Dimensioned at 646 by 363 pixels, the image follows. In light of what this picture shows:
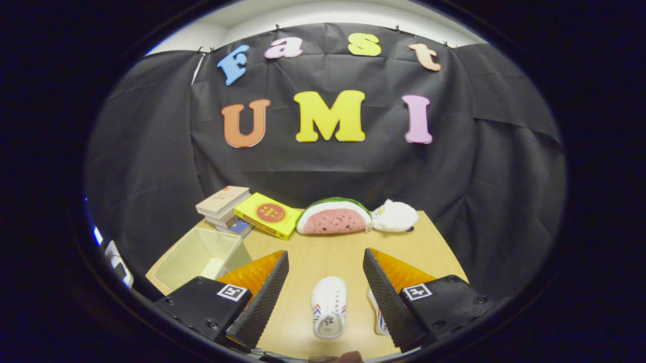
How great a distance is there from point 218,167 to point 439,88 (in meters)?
1.475

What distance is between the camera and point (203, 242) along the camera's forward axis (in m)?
0.381

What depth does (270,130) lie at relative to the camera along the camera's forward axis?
80.9 centimetres

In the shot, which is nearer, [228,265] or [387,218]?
[228,265]

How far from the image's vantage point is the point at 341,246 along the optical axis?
21.44 inches

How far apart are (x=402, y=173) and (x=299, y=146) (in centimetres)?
58.2

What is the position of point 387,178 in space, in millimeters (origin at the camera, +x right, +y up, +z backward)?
(323, 44, -835)

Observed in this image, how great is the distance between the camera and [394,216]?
0.584 meters

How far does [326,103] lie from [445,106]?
699 millimetres

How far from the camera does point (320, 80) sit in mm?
686

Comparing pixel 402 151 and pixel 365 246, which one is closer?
pixel 365 246

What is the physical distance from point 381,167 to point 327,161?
0.289m

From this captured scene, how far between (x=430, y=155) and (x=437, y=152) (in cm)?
5.8

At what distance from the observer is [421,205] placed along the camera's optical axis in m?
0.864

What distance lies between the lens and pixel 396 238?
563 millimetres

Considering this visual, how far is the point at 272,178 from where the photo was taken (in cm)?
89.1

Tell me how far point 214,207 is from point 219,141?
1.781 feet

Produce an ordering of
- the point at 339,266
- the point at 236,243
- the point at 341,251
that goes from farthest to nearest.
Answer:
the point at 341,251 > the point at 339,266 > the point at 236,243

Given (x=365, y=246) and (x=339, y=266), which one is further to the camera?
(x=365, y=246)

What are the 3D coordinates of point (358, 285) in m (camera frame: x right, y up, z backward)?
(0.086, -0.319, -0.362)

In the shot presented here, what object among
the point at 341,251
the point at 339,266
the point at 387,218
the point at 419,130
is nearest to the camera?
the point at 339,266

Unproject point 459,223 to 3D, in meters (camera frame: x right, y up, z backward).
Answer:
(0.869, -0.290, -0.775)

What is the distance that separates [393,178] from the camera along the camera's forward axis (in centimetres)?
83.3
